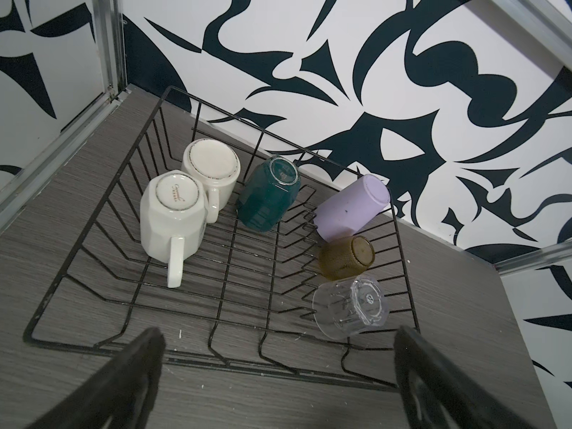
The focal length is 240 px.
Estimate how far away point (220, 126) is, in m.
0.55
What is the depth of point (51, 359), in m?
0.26
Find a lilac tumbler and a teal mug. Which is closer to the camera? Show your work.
Lilac tumbler: at (351, 207), depth ≈ 41.0 cm
Teal mug: at (266, 198), depth ≈ 35.1 cm
Comparison: 35.1 < 41.0
Answer: teal mug
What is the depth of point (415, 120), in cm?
48.6
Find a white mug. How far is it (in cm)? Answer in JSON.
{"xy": [211, 164], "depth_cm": 33.4}
